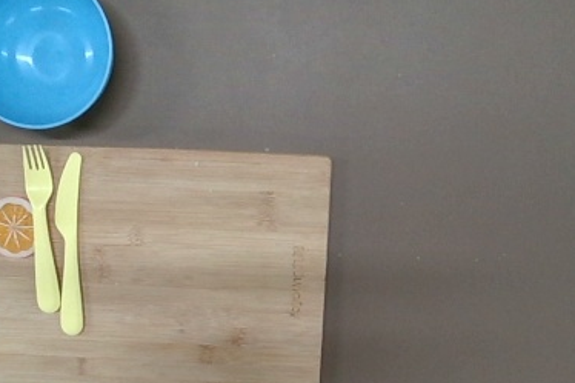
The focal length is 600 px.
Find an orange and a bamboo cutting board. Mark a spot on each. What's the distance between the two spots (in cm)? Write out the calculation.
Orange: pixel (9, 214), depth ≈ 54.7 cm
Bamboo cutting board: pixel (205, 243), depth ≈ 55.0 cm
Gap across the image ≈ 18.2 cm
Depth gap = 55.0 - 54.7 = 0.3 cm
Total distance = √(gap across the image² + depth gap²) = √(18.2² + 0.3²) = 18.2 cm
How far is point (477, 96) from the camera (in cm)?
53.7
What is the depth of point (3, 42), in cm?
51.8
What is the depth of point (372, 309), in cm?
56.6
